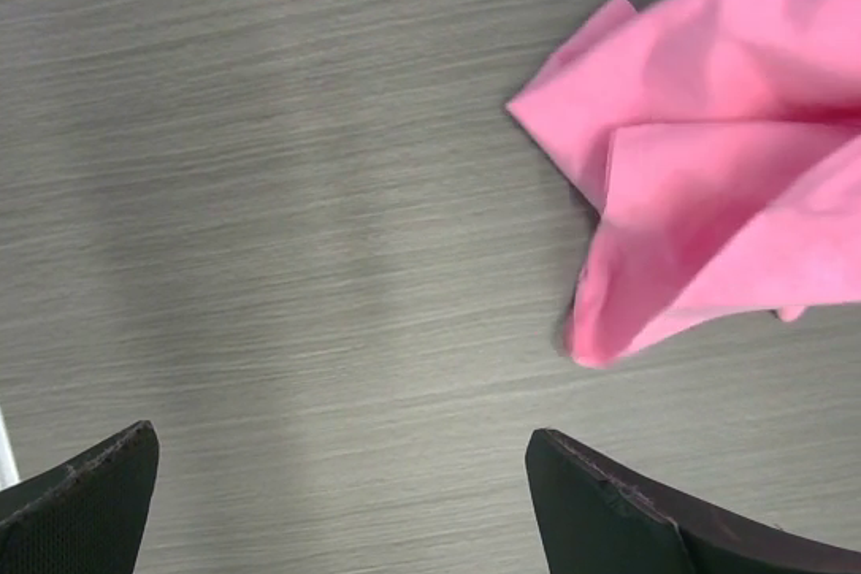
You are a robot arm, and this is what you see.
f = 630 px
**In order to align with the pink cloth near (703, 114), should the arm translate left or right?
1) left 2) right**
2)

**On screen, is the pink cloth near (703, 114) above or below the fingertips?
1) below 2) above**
2)

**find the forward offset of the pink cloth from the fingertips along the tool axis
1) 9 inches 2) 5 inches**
1)

